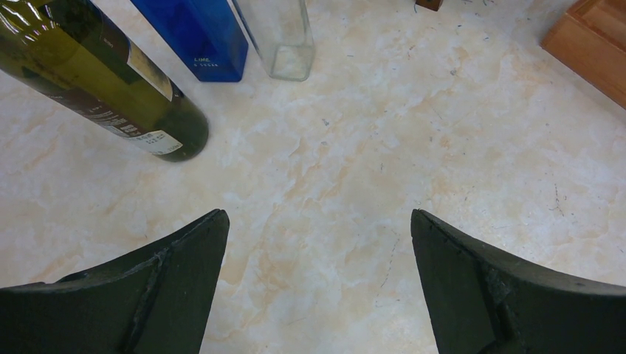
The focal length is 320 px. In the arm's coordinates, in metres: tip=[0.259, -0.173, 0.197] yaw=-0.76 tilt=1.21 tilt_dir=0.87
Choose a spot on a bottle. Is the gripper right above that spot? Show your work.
Bottle: pixel (68, 53)
Spot straight below the gripper: (349, 255)
Offset right in the picture ≈ -0.168 m
Offset up in the picture ≈ 0.116 m
Picture right, in the arm's axes = (cos(yaw), sin(yaw)) = (cos(-0.76), sin(-0.76)) = (0.725, -0.689)
Picture up, in the arm's axes = (-sin(yaw), cos(yaw)) = (0.689, 0.725)
Move = offset right × picture right + offset up × picture up = -0.168 × (0.725, -0.689) + 0.116 × (0.689, 0.725) = (-0.042, 0.200) m
Target = tip + move = (0.259, -0.173) + (-0.042, 0.200) = (0.217, 0.027) m
Distance to move = √((-0.042)² + 0.200²) = 0.204 m
Lined up (within 0.02 m)? 0.204 ≥ 0.02, so no
